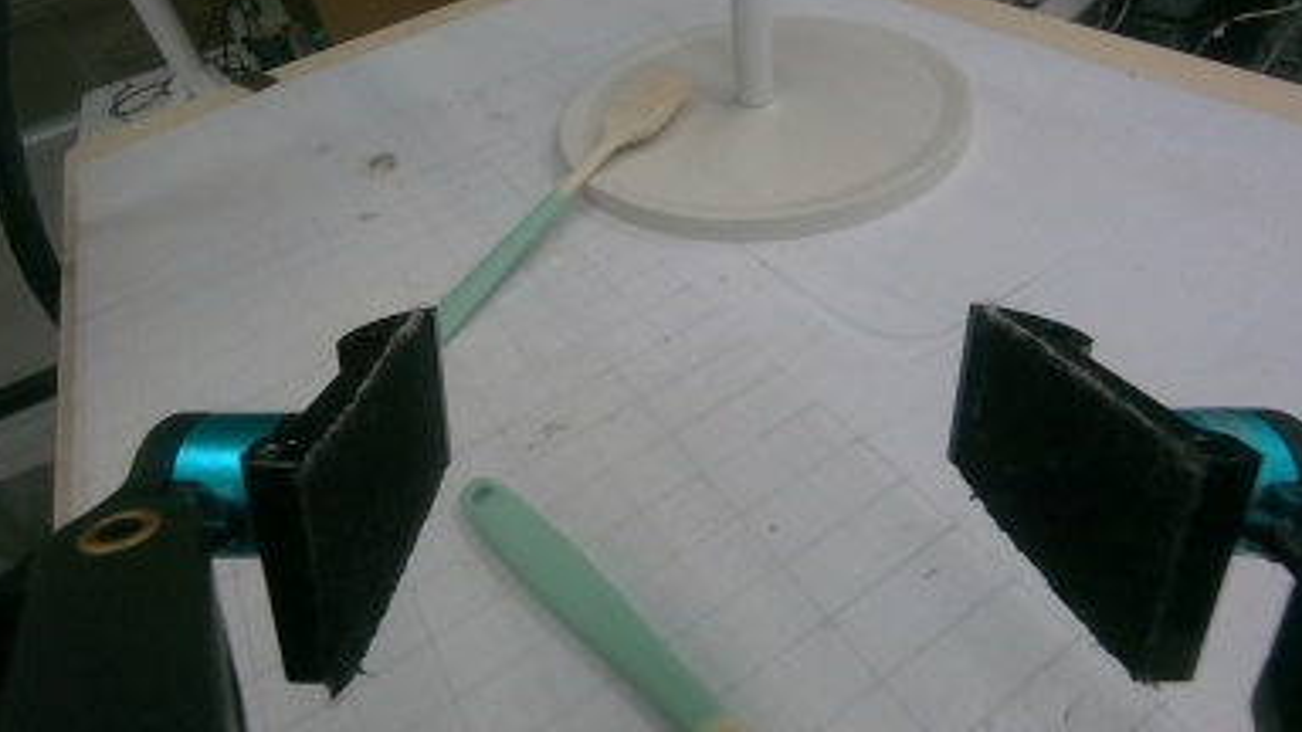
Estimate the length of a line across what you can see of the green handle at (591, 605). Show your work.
True size: about 1.7 cm
Edges: (570, 627), (613, 584)
Apparent size = sqrt((613 - 570)^2 + (627 - 584)^2) = 61 px
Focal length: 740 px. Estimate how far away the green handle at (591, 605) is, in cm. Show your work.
Depth = focal length * true size / apparent size = 740 * 1.7 / 61 = 20.6 cm
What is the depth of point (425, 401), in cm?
9.8
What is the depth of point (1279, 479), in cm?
6.6
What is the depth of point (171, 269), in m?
0.378
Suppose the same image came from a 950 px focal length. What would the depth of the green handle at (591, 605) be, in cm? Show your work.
Depth = focal length * true size / apparent size = 950 * 1.7 / 61 = 26.5 cm
